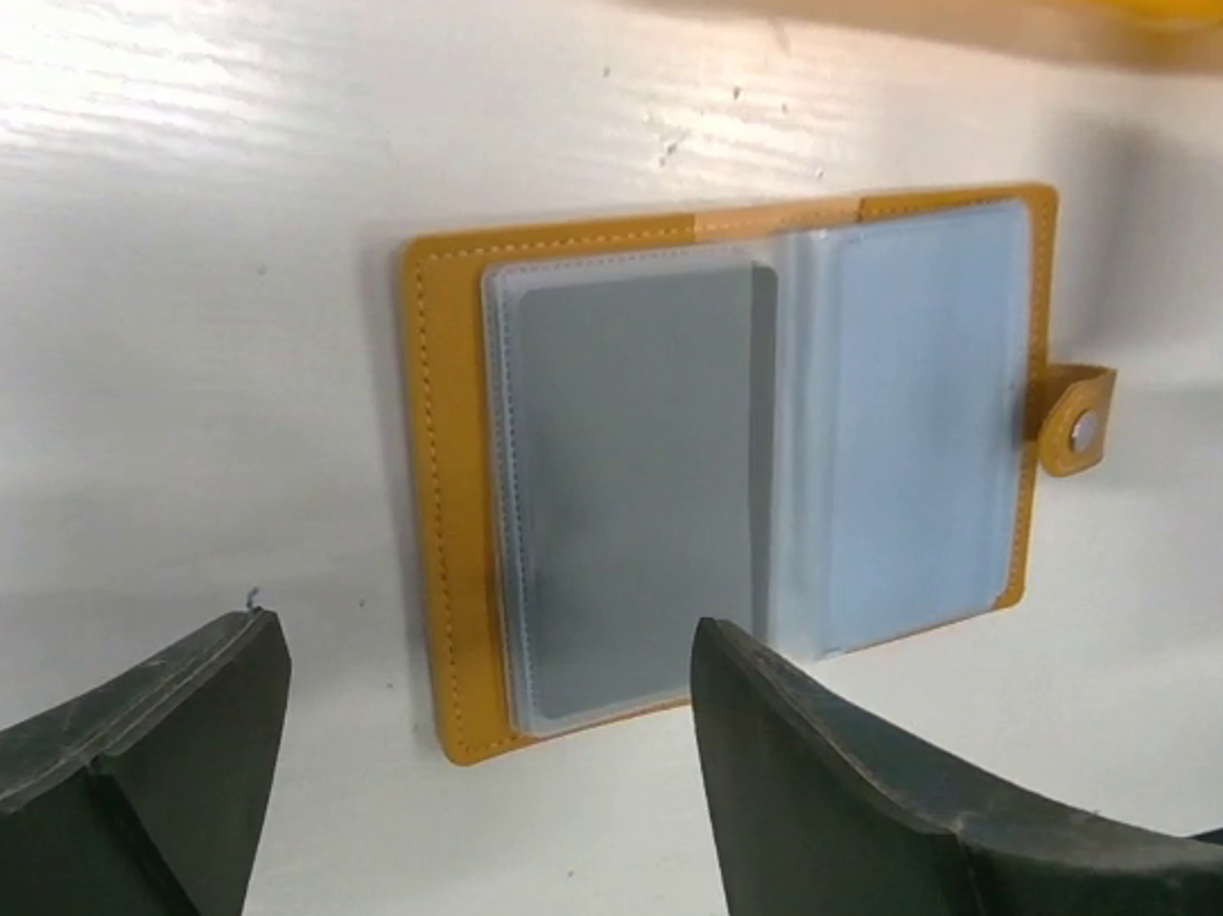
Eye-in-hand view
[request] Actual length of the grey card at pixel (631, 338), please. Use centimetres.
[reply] Approx. 9.3 centimetres
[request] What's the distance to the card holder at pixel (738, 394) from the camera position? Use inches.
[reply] Approx. 7.9 inches
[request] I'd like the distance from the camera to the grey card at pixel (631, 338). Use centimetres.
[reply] Approx. 19.0 centimetres
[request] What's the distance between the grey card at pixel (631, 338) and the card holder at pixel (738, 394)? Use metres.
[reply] Approx. 0.028 metres
